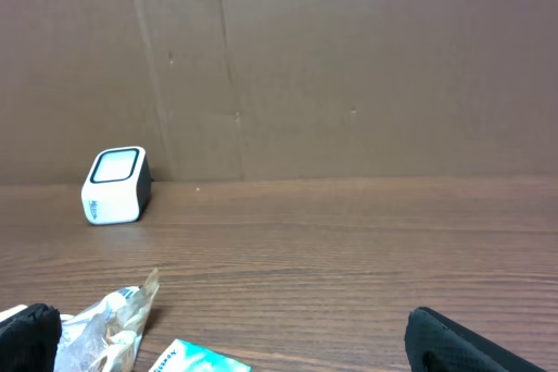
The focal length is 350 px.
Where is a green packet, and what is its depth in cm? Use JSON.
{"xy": [190, 369], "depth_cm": 26.5}
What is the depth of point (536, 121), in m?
0.501
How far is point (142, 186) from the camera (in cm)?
58.0
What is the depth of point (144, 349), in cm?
32.5
